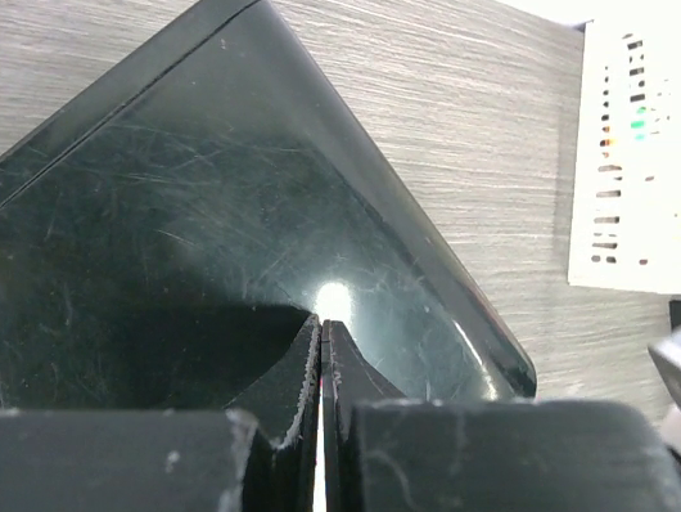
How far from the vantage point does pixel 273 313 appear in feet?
0.482

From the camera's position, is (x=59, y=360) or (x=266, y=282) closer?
(x=59, y=360)

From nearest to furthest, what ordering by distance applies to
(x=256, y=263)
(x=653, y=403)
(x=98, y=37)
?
(x=256, y=263), (x=98, y=37), (x=653, y=403)

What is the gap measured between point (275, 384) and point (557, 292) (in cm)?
44.4

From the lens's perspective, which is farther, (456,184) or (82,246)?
(456,184)

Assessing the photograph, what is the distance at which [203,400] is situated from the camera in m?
0.137

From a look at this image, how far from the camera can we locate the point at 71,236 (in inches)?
4.73

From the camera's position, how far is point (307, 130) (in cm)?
15.1

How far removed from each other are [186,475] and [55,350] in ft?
0.349

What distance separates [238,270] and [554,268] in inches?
16.06

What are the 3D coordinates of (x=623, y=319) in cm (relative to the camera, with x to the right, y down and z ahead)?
(30.1, 6.8, 53.5)

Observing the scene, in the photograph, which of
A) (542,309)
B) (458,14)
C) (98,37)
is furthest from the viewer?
(542,309)

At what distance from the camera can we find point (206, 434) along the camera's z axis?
0.033 meters

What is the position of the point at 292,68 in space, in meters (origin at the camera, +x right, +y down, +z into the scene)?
(-0.014, -0.055, 0.150)

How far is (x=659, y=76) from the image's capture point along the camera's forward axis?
448 millimetres

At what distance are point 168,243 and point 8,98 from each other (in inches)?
7.96

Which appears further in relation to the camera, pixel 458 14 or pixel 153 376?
pixel 458 14

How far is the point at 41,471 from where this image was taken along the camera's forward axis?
0.102 ft

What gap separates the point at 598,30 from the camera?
1.565ft

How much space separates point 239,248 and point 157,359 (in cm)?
3.7

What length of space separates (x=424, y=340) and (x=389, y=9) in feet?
0.965

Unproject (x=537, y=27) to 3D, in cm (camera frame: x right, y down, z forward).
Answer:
(17.7, -20.5, 45.5)

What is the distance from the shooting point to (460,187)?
0.418m
